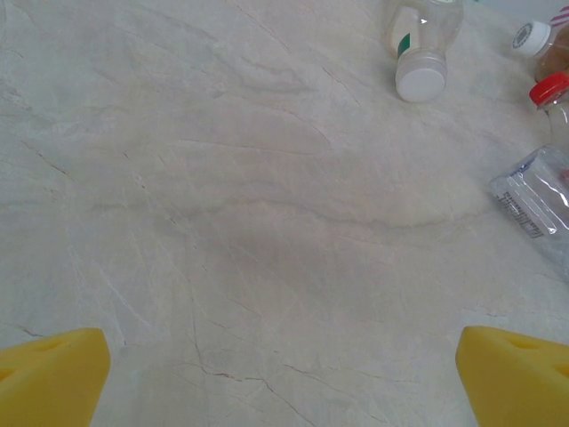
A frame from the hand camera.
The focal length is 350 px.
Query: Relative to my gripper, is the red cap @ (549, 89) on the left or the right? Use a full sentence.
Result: Horizontally, the red cap @ (549, 89) is offset from the gripper to the right.
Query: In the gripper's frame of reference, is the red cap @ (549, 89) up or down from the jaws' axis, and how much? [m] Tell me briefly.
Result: Shift 0.04 m up.
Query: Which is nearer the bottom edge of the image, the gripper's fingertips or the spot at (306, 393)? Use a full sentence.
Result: The spot at (306, 393) is nearer the bottom of the image than the gripper's fingertips.
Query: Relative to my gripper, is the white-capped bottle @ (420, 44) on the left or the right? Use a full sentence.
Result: Horizontally, the white-capped bottle @ (420, 44) is offset from the gripper to the right.
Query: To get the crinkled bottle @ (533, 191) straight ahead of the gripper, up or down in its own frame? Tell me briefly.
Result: The gripper should go down.
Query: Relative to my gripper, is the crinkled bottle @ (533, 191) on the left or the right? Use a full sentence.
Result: Horizontally, the crinkled bottle @ (533, 191) is offset from the gripper to the right.
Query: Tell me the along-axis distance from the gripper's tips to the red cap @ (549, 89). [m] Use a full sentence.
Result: Ignoring sideways offset, the red cap @ (549, 89) is ahead of the fingertips along the gripper's pointing direction by 0.26 m.
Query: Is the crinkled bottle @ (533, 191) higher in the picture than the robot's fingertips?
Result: Yes.
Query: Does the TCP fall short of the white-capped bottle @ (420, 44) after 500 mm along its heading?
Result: no
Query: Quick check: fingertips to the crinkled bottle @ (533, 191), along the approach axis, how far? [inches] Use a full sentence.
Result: The remaining forward travel before the fingers are even with the crinkled bottle @ (533, 191) is 7 in.
